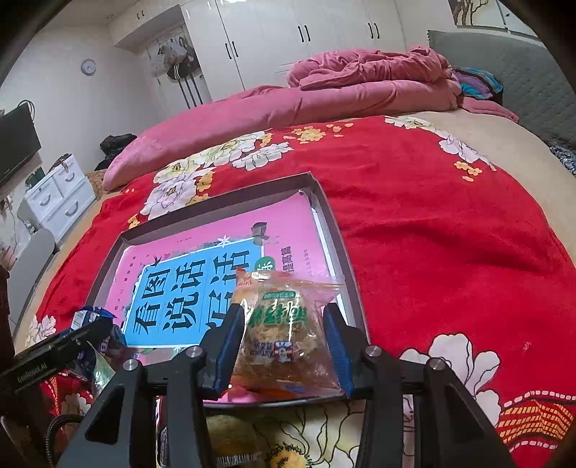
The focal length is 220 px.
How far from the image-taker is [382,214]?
19.9 cm

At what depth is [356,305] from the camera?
0.418ft

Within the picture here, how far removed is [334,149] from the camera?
0.301m

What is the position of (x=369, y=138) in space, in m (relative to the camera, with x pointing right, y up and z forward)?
(0.143, 0.193, 0.321)

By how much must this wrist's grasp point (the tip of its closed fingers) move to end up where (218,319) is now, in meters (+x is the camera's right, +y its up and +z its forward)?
(-0.057, -0.020, 0.045)

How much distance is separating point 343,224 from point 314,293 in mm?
112

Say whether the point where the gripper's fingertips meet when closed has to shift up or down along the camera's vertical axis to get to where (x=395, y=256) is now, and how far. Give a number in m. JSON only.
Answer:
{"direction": "up", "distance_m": 0.033}

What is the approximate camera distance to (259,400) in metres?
0.103

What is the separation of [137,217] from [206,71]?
2464mm

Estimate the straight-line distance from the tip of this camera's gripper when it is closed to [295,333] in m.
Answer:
0.034

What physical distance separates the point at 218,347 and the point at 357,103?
2.168 ft

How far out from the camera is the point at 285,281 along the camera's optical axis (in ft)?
0.422

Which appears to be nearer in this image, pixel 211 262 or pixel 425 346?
pixel 425 346

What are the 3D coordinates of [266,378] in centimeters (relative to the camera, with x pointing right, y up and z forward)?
(-0.9, -6.2, 9.6)

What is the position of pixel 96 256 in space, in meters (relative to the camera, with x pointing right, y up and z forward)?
(-0.355, -0.007, 0.303)

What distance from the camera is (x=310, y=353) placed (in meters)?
0.093

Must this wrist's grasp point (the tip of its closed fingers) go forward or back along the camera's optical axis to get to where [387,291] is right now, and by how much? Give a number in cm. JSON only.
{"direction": "forward", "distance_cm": 2.4}

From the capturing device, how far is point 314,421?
104mm

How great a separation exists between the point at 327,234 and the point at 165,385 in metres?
0.173

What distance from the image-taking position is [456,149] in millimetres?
254

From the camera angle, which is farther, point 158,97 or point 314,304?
point 158,97

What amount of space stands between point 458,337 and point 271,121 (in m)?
0.590

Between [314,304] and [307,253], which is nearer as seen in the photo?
[314,304]

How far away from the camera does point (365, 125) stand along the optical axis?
0.367m

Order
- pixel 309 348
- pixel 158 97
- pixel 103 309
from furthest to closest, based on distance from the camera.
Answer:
pixel 158 97
pixel 103 309
pixel 309 348

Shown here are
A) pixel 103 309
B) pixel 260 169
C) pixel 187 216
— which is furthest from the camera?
pixel 260 169

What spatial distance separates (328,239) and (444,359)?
0.456ft
